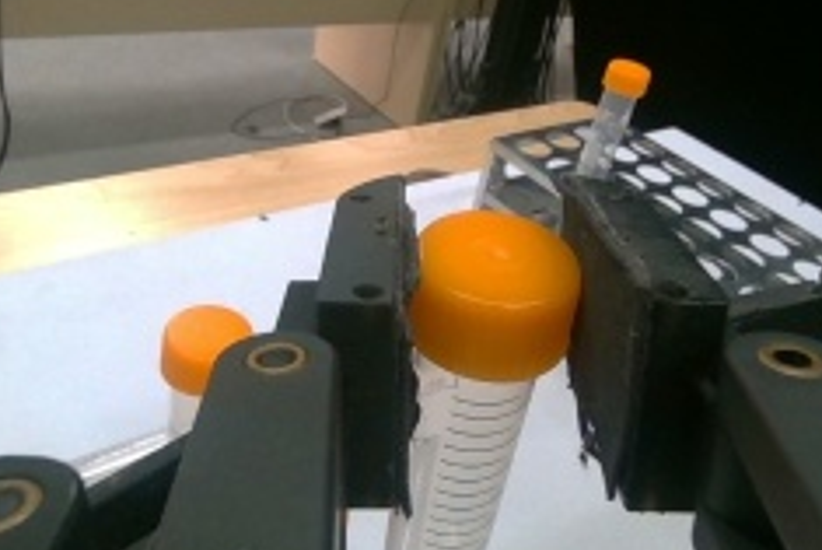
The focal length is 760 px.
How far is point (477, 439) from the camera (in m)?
0.098
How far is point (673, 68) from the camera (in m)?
1.356
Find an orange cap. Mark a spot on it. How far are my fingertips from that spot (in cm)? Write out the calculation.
Where the fingertips would meet: at (472, 244), depth ≈ 11.2 cm
Orange cap: at (494, 296), depth ≈ 8.3 cm
Ahead = object depth − fingertip depth = 8.3 − 11.2 = -2.9 cm
Right of the fingertips ≈ 0.0 cm
Down from the fingertips ≈ 0.5 cm
Straight-line distance = √(ahead² + right² + down²) = √((-2.9)² + 0.0² + 0.5²) = 2.9 cm
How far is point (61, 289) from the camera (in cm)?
35.7
